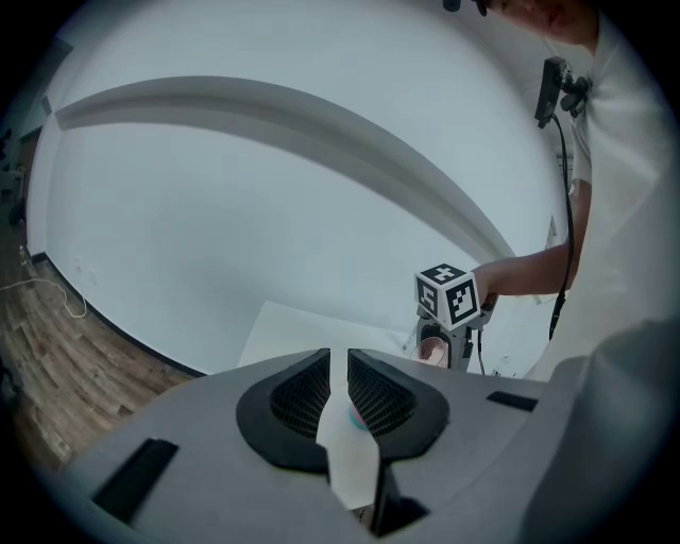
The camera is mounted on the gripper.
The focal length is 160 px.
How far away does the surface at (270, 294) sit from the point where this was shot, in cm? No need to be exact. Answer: Estimated at 65 centimeters.
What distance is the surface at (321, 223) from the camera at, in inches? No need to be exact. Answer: 24 inches from the camera.
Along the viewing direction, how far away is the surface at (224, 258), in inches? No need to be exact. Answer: Looks like 23 inches.
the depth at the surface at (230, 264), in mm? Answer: The camera is 584 millimeters from the surface at (230, 264).
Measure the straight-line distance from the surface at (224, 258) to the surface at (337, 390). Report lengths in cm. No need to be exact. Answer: Approximately 63 centimeters.
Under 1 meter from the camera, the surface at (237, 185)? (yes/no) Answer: yes
